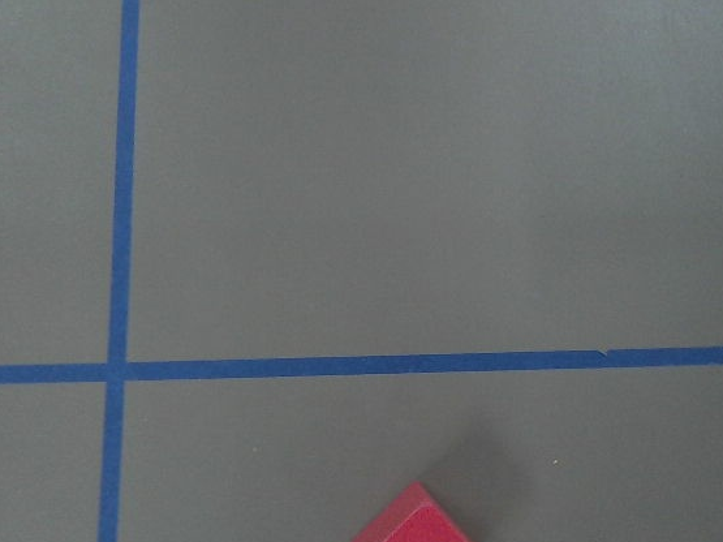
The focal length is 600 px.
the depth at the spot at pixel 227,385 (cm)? Somewhere near 31.0cm.
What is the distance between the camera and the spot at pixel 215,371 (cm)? Maybe 31.0cm.
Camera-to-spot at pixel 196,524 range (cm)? That's 30.0cm.
